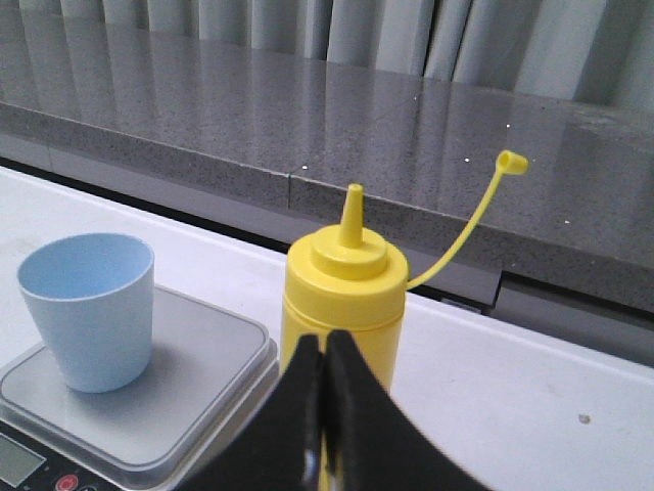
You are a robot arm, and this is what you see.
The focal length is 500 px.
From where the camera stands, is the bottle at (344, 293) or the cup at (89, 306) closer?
The bottle is closer to the camera.

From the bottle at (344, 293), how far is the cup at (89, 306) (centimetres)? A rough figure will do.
I get 15 centimetres.

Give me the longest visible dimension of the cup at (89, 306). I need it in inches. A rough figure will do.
4 inches end to end.

